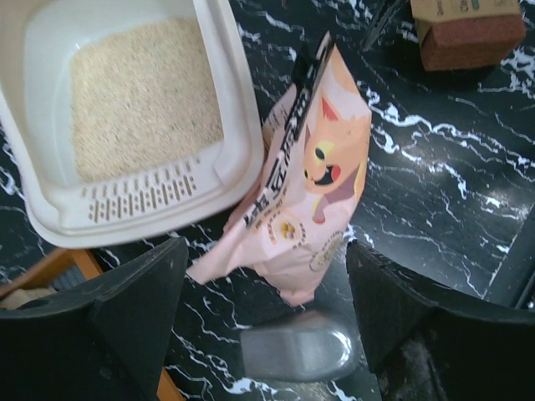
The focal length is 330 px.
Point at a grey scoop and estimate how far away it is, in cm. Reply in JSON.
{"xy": [309, 346], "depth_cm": 34.2}
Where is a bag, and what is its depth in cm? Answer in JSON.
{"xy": [285, 230], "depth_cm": 28.7}
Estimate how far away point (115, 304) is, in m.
0.082
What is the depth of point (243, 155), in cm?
33.7
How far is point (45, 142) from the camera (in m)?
0.405
